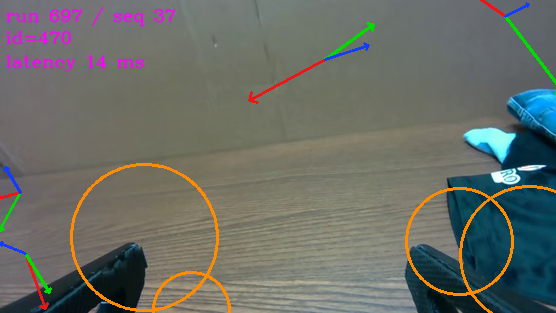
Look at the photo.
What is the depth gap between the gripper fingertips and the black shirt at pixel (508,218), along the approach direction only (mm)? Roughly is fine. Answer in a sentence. Measured along the approach axis, the fingertips are short of the black shirt at pixel (508,218) by 179 mm.
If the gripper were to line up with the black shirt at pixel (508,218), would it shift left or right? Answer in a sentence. With the gripper as reference, the black shirt at pixel (508,218) sits to the right.
